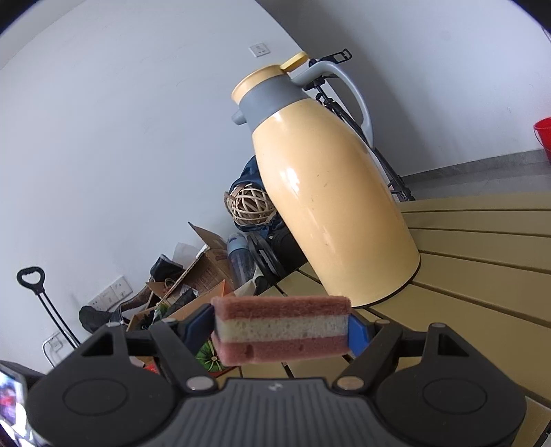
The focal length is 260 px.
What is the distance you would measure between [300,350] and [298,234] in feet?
0.694

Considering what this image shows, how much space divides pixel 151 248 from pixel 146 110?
68.1 centimetres

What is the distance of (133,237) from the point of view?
1041 mm

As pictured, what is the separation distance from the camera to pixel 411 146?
2143 millimetres

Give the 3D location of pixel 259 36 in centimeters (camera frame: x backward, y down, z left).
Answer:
(-109.4, -121.3, 9.8)

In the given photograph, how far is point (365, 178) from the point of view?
0.264m

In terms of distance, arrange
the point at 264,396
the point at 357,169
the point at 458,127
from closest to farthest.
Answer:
the point at 264,396, the point at 357,169, the point at 458,127

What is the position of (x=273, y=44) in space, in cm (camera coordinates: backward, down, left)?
(-111.7, -116.0, 1.9)

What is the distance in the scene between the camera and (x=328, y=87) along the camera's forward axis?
1189mm

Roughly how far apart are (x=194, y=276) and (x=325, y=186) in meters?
0.573

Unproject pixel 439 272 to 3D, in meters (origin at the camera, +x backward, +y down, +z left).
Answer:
(-0.257, 0.030, -0.192)

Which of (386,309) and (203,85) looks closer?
(386,309)

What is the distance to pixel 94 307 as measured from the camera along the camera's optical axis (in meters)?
1.002

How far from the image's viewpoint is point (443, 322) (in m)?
0.193

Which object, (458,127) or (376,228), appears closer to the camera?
(376,228)

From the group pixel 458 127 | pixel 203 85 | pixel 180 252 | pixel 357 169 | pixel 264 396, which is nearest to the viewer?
pixel 264 396

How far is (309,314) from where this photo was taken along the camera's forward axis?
0.384ft

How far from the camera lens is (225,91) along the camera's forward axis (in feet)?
3.558

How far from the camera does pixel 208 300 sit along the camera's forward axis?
551mm

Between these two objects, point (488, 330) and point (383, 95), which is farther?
point (383, 95)

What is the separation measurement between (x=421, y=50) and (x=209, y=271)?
227.6 centimetres

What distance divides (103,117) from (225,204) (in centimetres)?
81.7

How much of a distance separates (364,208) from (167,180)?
1.021 m
